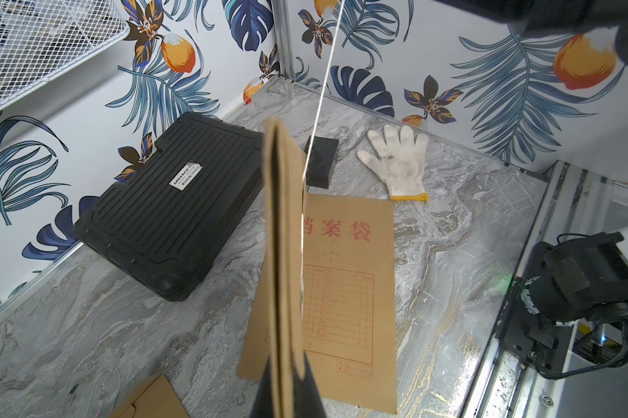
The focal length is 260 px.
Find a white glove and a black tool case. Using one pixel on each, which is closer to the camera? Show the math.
White glove: at (399, 167), depth ≈ 56.7 cm
Black tool case: at (160, 228), depth ≈ 46.5 cm
Comparison: 46.5 < 56.7
Closer: black tool case
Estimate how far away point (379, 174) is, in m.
0.565
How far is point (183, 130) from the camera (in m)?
0.601
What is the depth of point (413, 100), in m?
0.658
